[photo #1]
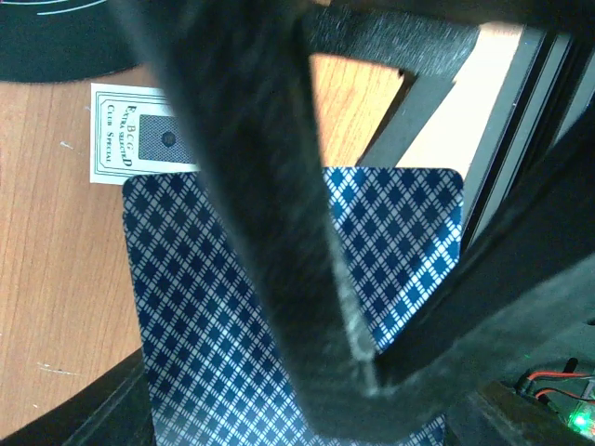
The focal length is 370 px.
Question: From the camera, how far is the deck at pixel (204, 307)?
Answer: Roughly 6.8 centimetres.

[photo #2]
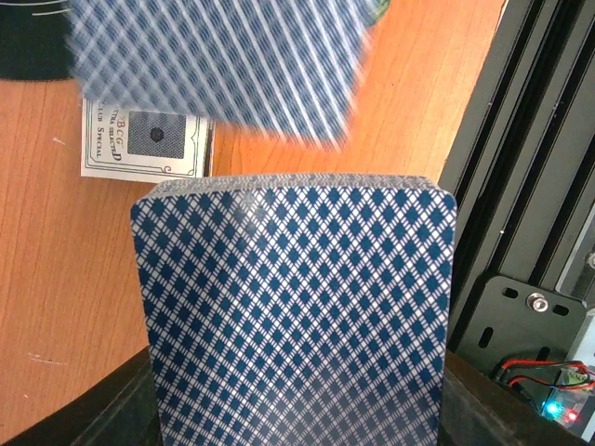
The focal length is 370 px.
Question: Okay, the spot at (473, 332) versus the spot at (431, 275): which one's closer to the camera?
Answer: The spot at (431, 275).

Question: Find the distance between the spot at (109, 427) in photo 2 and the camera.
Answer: Roughly 5.6 centimetres.

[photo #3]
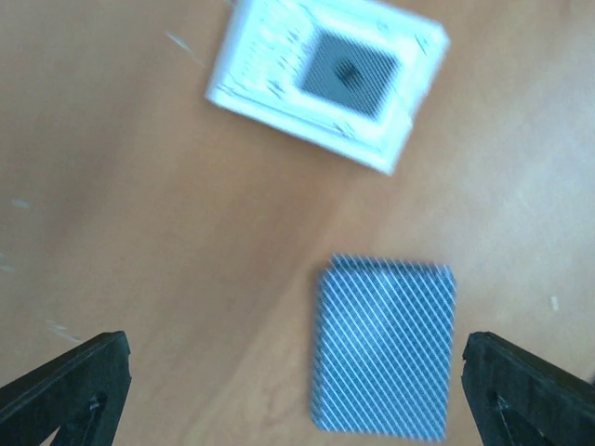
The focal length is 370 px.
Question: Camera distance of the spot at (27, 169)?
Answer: Roughly 20.1 centimetres.

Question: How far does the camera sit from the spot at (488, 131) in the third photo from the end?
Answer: Roughly 24.5 centimetres.

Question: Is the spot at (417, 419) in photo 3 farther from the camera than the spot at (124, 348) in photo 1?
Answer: No.

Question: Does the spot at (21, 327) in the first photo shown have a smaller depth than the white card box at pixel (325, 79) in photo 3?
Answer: No.

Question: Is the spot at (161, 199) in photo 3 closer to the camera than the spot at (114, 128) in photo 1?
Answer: Yes.

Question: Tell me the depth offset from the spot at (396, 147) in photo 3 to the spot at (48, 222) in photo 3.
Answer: Roughly 4.1 centimetres.

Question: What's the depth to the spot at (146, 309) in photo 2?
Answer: Roughly 7.1 centimetres.

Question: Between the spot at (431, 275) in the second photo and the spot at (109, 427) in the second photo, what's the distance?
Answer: Roughly 6.0 centimetres.

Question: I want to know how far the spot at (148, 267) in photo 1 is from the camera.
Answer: Roughly 6.7 centimetres.

